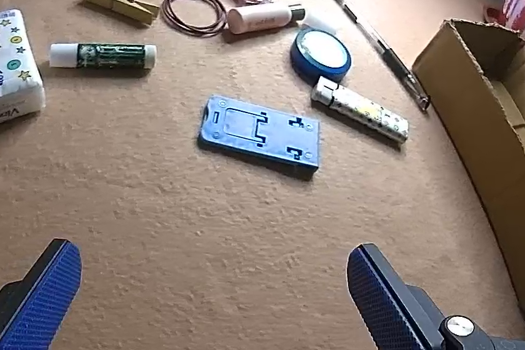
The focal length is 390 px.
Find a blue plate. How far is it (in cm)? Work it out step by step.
Pixel: (259, 137)
Endpoints: (203, 117), (318, 147)
Size in the image = √((318 - 203)² + (147 - 117)²) = 119 px
Real size ≈ 8.1 cm
Distance from the camera = focal length × real size / size in the image = 390 × 8.1 / 119 = 26.5 cm
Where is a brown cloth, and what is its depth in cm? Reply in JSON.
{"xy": [119, 243], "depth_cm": 20.4}
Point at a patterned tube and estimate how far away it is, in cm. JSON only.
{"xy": [359, 109], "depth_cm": 28.6}
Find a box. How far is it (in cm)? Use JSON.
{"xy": [493, 149], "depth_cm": 26.6}
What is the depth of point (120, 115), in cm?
24.8
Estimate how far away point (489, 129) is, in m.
0.27
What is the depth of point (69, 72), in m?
0.26
